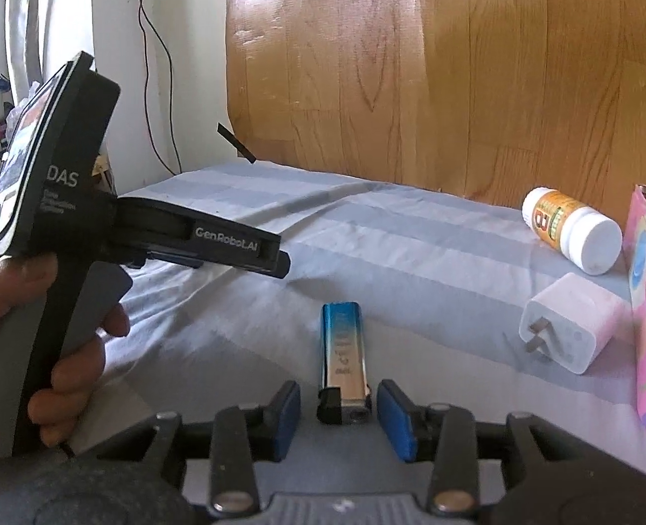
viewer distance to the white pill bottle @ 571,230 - 24 centimeters
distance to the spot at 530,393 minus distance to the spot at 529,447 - 8 centimeters
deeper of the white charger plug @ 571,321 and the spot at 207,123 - The spot at 207,123
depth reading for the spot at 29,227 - 11 centimeters
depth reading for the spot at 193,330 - 21 centimeters
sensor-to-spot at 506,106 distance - 35 centimeters
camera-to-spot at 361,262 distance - 27 centimeters
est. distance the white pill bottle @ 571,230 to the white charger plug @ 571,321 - 13 centimeters
